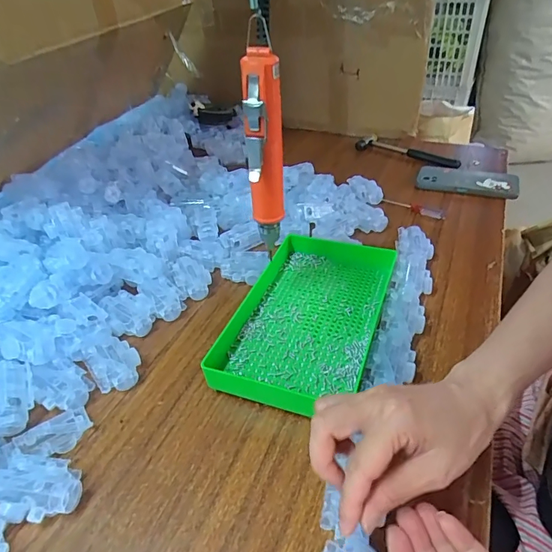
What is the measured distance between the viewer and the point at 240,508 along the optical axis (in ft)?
1.105

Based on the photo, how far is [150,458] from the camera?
373 millimetres

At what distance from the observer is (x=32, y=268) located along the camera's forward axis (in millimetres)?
473

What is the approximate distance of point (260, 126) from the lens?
0.375 metres

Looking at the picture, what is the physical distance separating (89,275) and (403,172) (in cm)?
57.1

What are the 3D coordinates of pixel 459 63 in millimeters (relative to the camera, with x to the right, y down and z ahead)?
(937, -1080, 2152)

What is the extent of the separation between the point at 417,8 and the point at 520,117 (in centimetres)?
166.2

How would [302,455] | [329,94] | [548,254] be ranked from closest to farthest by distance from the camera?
[302,455] < [548,254] < [329,94]

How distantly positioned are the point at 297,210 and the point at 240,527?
420 mm

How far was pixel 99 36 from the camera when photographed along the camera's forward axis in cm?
59.3

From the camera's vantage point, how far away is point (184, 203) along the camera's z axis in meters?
0.691

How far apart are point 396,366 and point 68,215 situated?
1.347 ft

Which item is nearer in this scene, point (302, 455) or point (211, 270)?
point (302, 455)

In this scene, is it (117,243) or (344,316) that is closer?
(344,316)

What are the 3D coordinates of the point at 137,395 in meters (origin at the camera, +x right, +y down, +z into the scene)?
(-0.136, 0.117, 0.425)

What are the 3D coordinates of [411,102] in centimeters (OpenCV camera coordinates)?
(28.6, -36.4, 89.1)

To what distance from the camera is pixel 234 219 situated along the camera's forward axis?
0.637m

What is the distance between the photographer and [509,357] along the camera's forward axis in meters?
0.315

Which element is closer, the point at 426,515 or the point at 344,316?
the point at 426,515

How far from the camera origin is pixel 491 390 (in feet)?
0.966

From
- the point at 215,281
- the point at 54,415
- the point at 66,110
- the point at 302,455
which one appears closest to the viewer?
the point at 302,455

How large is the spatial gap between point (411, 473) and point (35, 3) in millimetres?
608

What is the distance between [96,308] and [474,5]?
2.337 metres
